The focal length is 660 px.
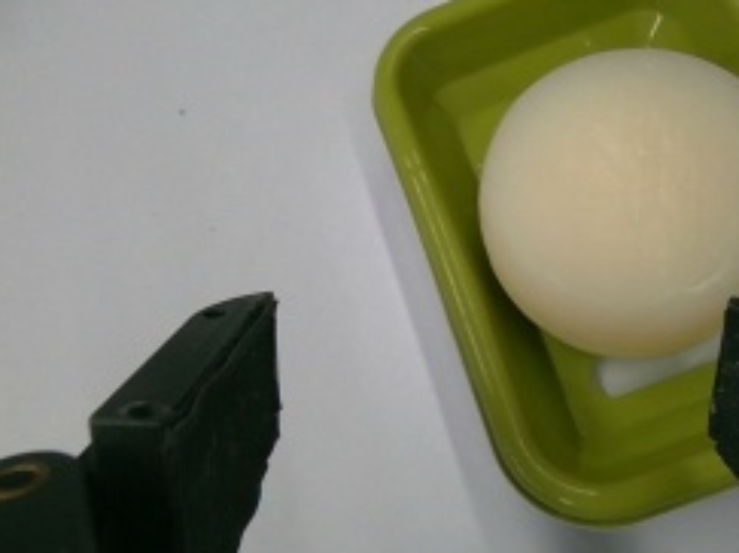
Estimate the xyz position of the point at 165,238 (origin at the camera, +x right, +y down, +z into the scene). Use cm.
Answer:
(-6.3, -1.2, 21.2)

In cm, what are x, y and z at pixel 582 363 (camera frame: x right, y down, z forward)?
(5.2, 2.1, 15.8)

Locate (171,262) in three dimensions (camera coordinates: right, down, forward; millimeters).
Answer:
(-60, -4, 209)

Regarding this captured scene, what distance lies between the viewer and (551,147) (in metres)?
0.137

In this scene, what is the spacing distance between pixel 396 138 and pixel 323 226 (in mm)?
47

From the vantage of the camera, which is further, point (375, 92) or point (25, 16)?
point (25, 16)

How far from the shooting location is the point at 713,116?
126 millimetres

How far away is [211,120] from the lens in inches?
8.77

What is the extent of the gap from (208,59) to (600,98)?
0.477 feet

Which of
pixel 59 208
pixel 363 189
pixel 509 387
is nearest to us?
pixel 509 387

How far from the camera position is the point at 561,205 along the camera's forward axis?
13.2 cm

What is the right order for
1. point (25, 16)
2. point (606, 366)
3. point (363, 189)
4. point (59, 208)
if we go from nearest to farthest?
1. point (606, 366)
2. point (363, 189)
3. point (59, 208)
4. point (25, 16)

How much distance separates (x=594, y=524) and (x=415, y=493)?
0.179 feet

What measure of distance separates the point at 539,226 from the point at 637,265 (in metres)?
0.021

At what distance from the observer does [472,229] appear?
6.18 inches

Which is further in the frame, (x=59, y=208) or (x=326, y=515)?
(x=59, y=208)

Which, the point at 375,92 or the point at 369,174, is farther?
the point at 369,174

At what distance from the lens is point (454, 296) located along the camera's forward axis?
0.144 meters

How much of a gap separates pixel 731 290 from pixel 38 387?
0.192 metres

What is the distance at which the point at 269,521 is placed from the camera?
17.5cm

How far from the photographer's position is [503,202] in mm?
141

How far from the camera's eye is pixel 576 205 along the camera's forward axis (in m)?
0.130

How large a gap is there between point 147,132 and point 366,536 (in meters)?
0.149
